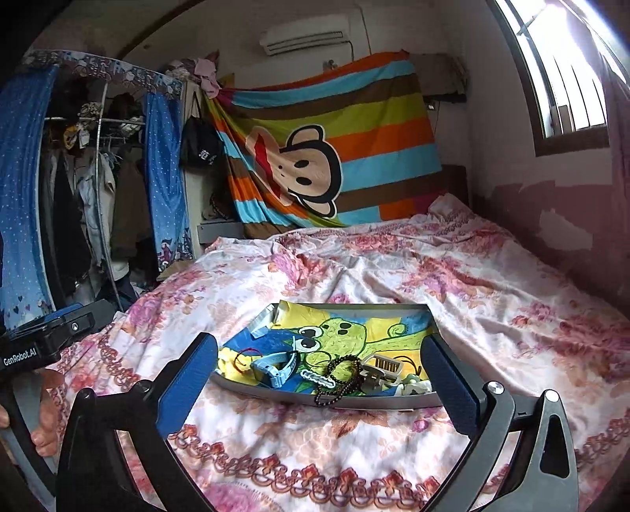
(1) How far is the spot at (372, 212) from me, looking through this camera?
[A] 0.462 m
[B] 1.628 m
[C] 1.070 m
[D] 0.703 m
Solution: [B]
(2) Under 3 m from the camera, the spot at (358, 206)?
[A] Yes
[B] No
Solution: [A]
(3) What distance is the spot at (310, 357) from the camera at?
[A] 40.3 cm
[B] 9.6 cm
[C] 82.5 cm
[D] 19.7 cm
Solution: [A]
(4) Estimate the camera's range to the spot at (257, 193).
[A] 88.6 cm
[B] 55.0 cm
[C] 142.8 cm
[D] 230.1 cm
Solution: [C]
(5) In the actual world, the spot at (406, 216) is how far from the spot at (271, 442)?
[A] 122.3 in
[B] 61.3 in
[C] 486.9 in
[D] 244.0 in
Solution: [B]
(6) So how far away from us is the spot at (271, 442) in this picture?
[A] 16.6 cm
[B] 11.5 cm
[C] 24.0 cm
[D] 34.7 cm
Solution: [C]
